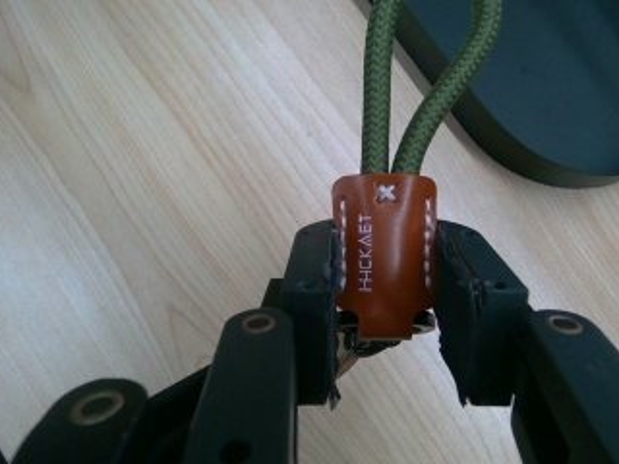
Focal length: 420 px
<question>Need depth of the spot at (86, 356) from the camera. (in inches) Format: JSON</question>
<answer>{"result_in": 8.6}</answer>
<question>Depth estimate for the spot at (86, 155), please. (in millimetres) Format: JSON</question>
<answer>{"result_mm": 233}</answer>
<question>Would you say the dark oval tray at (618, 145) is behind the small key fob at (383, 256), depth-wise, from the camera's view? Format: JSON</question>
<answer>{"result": true}</answer>
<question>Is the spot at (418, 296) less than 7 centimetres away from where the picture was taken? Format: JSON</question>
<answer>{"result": false}</answer>
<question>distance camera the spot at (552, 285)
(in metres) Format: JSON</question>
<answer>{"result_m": 0.213}</answer>
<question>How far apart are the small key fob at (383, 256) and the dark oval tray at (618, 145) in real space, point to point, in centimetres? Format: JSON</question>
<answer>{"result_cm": 21.1}</answer>
